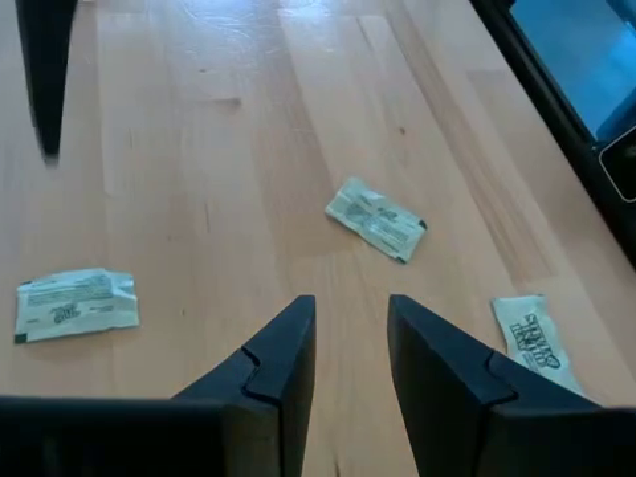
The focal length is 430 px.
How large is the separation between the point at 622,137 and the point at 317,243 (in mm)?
222

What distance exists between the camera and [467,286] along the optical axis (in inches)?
10.38

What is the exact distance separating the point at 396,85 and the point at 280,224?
158 millimetres

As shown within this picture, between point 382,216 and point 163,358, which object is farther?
point 382,216

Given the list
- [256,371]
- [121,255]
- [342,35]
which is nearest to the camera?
[256,371]

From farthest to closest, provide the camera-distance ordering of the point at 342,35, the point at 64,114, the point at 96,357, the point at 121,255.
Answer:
the point at 342,35, the point at 64,114, the point at 121,255, the point at 96,357

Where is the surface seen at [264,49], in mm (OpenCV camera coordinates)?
(-42, -147, 332)

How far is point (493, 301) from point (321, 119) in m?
0.167

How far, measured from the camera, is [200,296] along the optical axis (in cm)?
23.2

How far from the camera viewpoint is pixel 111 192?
0.828 feet

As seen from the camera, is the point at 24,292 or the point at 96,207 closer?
the point at 24,292

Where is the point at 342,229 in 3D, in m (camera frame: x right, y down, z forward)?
(0.015, -0.005, 0.268)

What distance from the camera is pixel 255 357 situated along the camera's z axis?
71mm

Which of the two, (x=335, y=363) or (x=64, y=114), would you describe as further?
(x=64, y=114)

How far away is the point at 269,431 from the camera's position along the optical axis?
0.054 m

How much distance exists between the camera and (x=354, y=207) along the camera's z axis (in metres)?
0.275

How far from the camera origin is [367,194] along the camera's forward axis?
282 millimetres

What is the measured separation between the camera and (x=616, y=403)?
0.245m

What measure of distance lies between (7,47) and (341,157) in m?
0.248

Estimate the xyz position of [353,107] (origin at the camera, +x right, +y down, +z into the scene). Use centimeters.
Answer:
(2.5, -9.6, 31.8)

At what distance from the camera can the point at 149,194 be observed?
10.09 inches

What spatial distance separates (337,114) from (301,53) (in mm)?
66

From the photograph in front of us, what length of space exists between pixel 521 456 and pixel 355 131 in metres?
0.276
